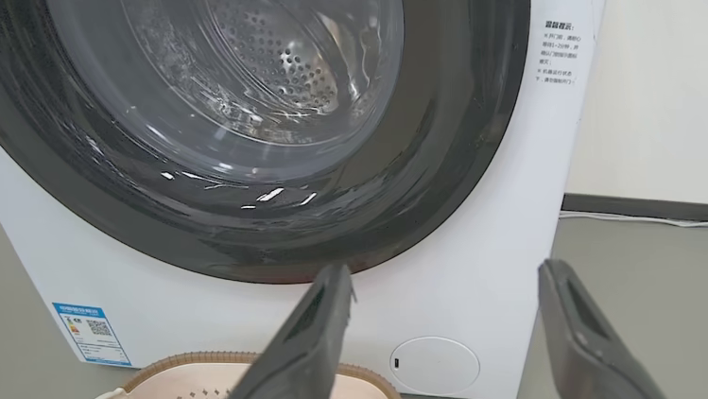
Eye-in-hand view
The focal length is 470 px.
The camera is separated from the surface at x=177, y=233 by 19 in.
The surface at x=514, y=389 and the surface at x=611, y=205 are 20 in apart.
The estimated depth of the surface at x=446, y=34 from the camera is 13 in.
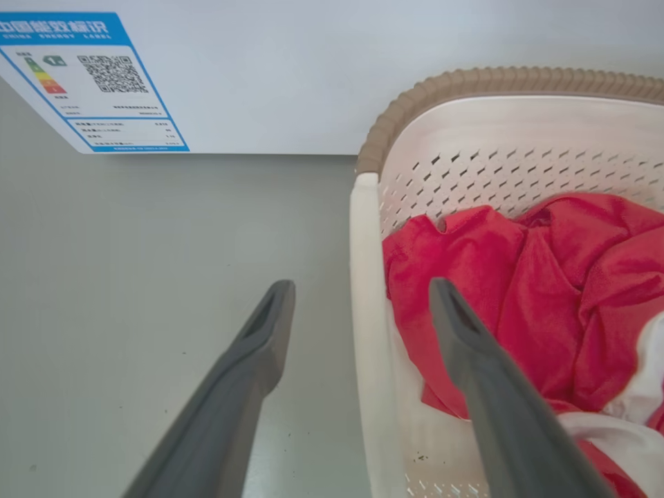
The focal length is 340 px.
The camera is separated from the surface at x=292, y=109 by 8 in.
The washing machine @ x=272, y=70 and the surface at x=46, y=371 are 10 in apart.
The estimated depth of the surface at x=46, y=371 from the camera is 9 in.
